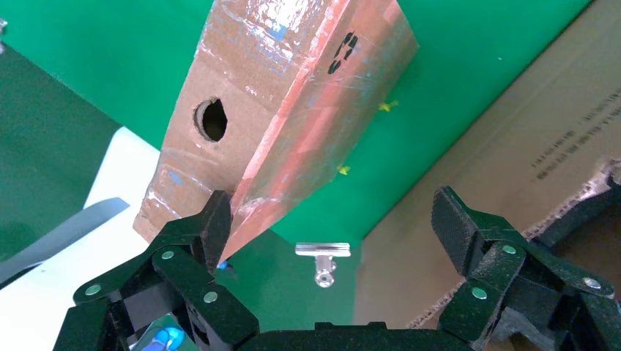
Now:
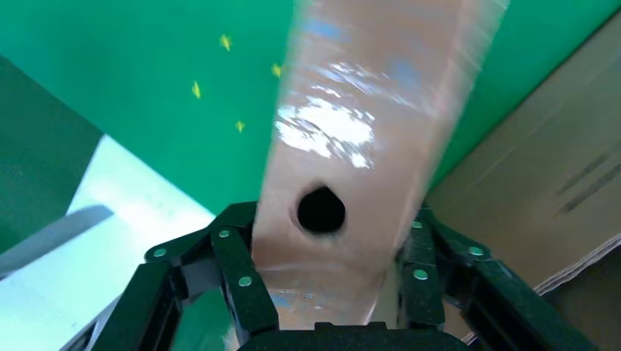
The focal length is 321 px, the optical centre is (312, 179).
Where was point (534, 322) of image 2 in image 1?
on the gripper
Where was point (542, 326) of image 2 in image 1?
on the gripper
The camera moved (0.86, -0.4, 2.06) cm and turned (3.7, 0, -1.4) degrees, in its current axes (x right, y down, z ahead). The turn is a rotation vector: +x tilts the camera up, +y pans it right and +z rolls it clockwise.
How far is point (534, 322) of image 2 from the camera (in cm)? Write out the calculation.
Match in image 1: it moves with the camera, so can't triangulate
Estimated depth ~ 7.6 cm
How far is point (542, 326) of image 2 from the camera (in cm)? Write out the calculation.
Match in image 1: it moves with the camera, so can't triangulate
Estimated depth ~ 7.5 cm
